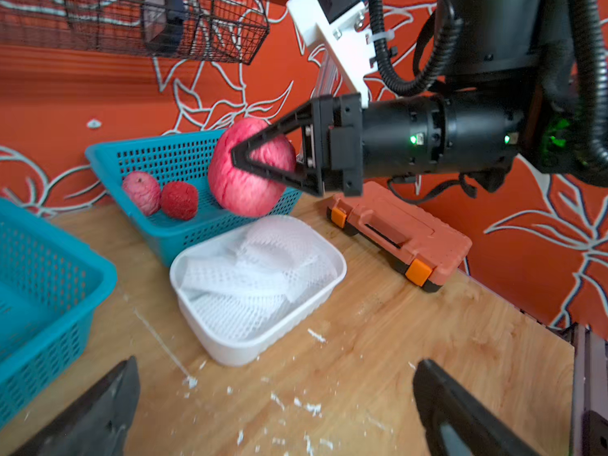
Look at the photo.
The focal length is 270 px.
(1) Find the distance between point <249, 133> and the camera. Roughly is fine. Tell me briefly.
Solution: The depth of point <249, 133> is 22 cm.
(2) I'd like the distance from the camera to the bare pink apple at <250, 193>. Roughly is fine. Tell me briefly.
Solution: The bare pink apple at <250, 193> lies at roughly 23 cm from the camera.
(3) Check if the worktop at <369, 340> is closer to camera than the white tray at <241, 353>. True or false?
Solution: False
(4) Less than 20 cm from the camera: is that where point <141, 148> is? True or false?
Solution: False
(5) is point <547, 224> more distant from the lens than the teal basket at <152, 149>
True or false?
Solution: True
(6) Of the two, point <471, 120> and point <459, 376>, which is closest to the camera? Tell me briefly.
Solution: Checking point <471, 120> against point <459, 376>, the one with less depth is point <471, 120>.
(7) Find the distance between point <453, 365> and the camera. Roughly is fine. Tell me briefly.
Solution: Measured from the camera, point <453, 365> is 43 cm away.
